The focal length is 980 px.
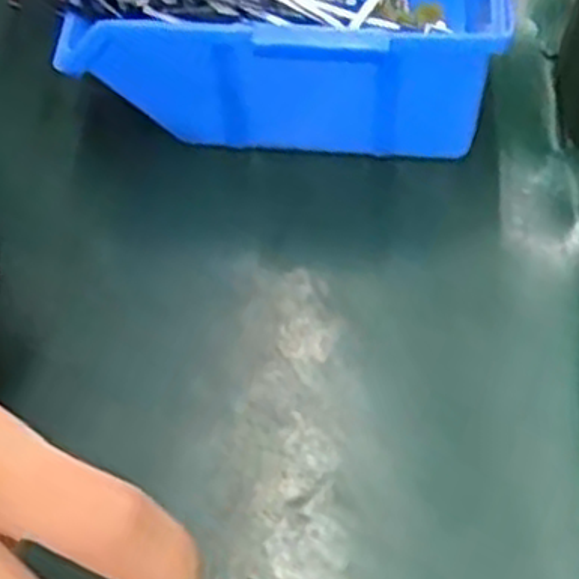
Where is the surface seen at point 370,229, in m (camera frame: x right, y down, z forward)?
(0.027, -0.020, 0.321)

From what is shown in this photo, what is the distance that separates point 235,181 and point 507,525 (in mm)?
142

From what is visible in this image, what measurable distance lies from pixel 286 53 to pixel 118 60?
0.057 meters

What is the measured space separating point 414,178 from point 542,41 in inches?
3.04

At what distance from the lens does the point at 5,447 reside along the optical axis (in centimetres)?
20.2

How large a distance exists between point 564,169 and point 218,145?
0.384 ft

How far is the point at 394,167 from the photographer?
1.071ft

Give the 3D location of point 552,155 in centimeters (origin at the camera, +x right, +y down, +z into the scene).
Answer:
(9.0, -4.5, 32.6)

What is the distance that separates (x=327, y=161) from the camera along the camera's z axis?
1.076ft

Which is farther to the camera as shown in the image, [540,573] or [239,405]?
[239,405]

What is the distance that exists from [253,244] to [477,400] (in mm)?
89

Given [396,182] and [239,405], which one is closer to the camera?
[239,405]

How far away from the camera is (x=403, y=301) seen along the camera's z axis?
30.7cm

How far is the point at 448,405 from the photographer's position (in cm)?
28.9

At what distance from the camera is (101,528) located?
7.69 inches

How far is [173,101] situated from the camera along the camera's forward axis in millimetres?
308

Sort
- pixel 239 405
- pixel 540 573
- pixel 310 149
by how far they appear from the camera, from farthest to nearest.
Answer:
pixel 310 149 > pixel 239 405 > pixel 540 573

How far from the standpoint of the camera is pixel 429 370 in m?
0.296

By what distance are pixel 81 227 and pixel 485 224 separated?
5.15 inches

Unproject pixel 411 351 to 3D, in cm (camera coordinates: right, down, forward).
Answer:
(3.7, 1.9, 30.0)

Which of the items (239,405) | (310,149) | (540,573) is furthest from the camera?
(310,149)

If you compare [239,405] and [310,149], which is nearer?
[239,405]

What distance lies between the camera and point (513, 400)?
287 millimetres
